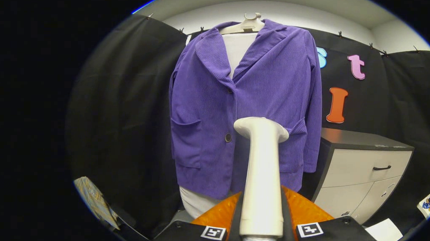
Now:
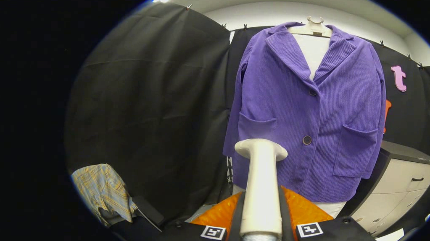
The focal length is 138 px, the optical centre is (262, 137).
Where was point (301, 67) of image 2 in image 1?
[220, 67]
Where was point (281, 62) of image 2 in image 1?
[203, 65]
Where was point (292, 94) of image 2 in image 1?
[212, 94]
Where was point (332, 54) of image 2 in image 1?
[255, 48]
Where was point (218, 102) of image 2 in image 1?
hidden
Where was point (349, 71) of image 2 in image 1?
[272, 62]
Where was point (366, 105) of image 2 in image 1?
[292, 95]
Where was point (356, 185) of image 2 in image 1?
[296, 180]
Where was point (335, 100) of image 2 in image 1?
[254, 95]
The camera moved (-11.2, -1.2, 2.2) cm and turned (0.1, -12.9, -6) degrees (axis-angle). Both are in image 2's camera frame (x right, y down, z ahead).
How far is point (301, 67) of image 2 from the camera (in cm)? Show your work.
Same point in image 1: (220, 67)
Lens distortion: too large to triangulate
Estimated depth ≈ 29.0 cm
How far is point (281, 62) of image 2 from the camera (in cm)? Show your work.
Same point in image 1: (203, 65)
Lens distortion: too large to triangulate
Estimated depth ≈ 29.7 cm
